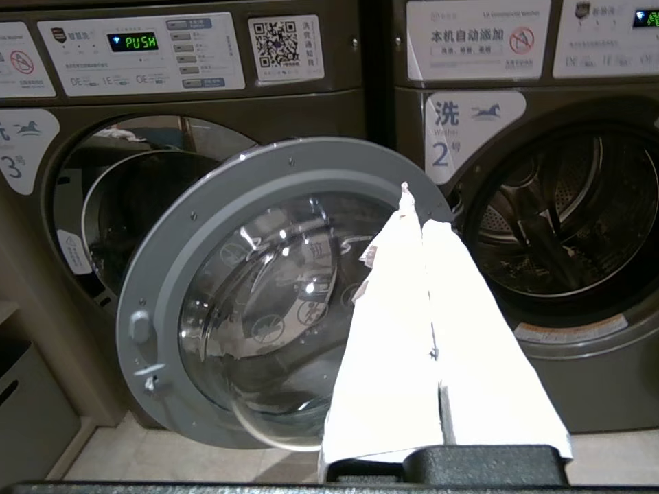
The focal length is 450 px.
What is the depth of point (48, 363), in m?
1.11
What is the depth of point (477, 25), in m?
0.62
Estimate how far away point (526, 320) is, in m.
0.98
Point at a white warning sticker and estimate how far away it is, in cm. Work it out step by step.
Location: (475, 38)
Edge pixels: (406, 40), (545, 40)
Size in pixels = 545 - 406 = 139 px
Physical size ≈ 19.4 cm
Distance = focal length · physical size / size in pixels = 450 · 19.4 / 139 = 62.8 cm
